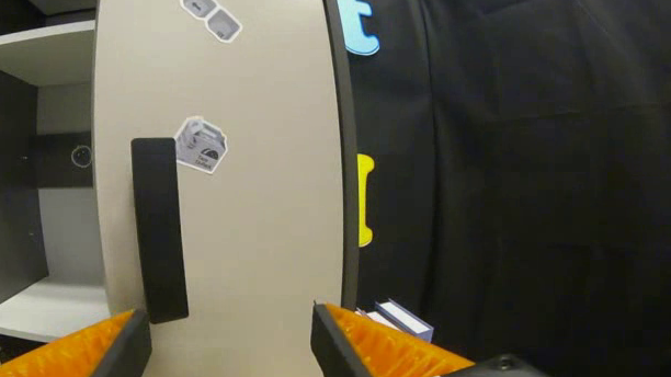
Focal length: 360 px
Operator: distance camera the spot at pixel x=57, y=127
A. 0.476 m B. 0.307 m
Robot: A
Operator: distance camera the cabinet shelves seen at x=35, y=53
A. 0.307 m B. 0.467 m C. 0.712 m
Robot: A
Operator: distance camera the spot at pixel x=457, y=308
A. 1.034 m B. 2.130 m
Robot: A
